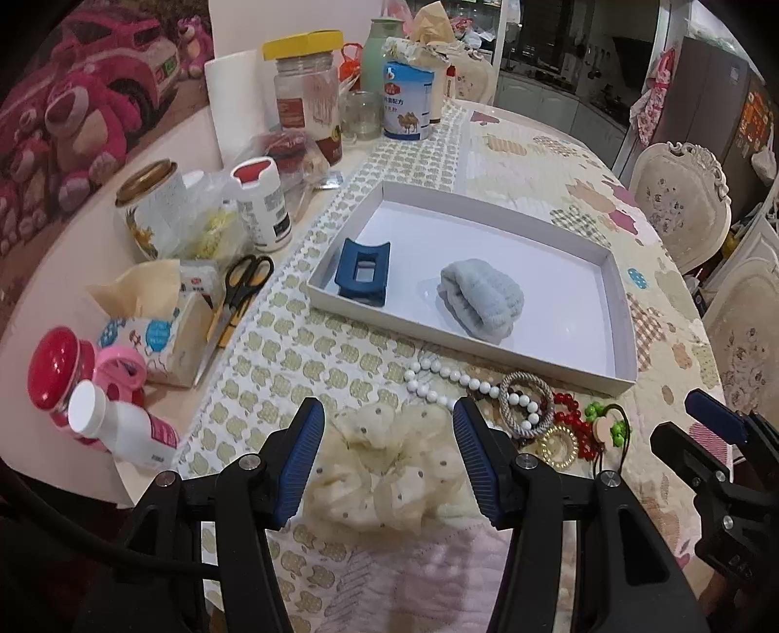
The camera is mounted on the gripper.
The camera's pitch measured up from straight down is 35°.
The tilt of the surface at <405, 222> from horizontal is 1°.
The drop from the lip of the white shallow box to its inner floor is 0.029 m.
